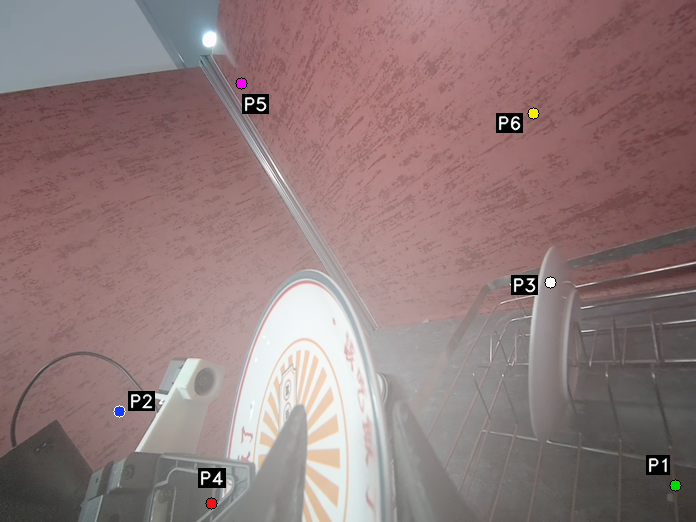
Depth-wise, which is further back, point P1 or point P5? Looks like point P5.
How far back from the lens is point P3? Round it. 26 centimetres from the camera.
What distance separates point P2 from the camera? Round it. The depth is 60 centimetres.
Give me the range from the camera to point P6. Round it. That's 42 centimetres.
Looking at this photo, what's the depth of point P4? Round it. Estimated at 22 centimetres.
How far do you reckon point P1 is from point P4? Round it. Somewhere around 36 centimetres.
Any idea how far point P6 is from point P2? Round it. 90 centimetres or so.
